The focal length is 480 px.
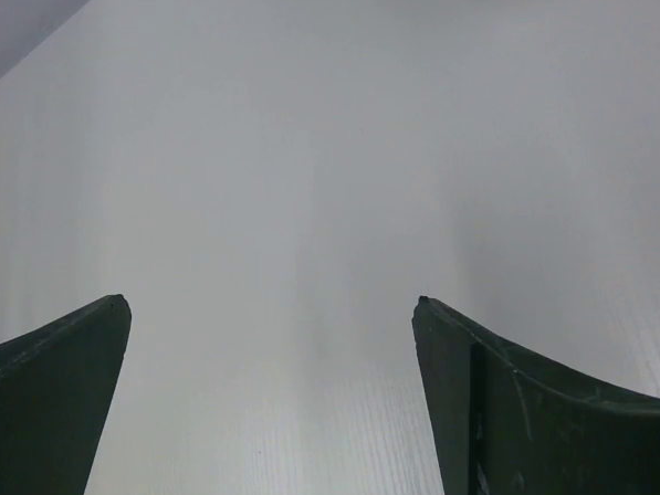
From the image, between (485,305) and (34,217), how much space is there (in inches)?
19.29

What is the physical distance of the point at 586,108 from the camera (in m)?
0.263

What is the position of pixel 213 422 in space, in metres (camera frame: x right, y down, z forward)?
(-0.083, 0.126, 0.331)

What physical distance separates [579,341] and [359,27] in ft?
0.827

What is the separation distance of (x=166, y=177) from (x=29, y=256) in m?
0.220

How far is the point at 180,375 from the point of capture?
35.5 centimetres

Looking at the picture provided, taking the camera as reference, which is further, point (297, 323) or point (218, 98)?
point (218, 98)

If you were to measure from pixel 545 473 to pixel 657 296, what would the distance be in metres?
0.197

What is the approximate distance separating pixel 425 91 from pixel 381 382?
184 mm

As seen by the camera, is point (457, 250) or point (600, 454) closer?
point (600, 454)

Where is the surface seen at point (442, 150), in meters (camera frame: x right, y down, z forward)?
(0.068, -0.059, 0.296)

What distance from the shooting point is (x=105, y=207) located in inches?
17.60

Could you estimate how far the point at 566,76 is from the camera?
0.271 m

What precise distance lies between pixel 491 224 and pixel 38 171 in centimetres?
50.8

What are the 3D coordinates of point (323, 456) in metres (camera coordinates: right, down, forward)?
(-0.004, 0.128, 0.288)

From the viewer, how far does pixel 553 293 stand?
25.1cm

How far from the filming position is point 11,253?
20.32 inches

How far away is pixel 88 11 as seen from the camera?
0.553m

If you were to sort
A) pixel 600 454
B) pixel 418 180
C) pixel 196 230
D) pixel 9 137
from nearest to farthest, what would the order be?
pixel 600 454 < pixel 418 180 < pixel 196 230 < pixel 9 137

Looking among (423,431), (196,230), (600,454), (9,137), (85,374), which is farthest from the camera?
(9,137)

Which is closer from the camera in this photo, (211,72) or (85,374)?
(85,374)

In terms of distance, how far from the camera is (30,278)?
485 millimetres

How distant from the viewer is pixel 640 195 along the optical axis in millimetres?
243
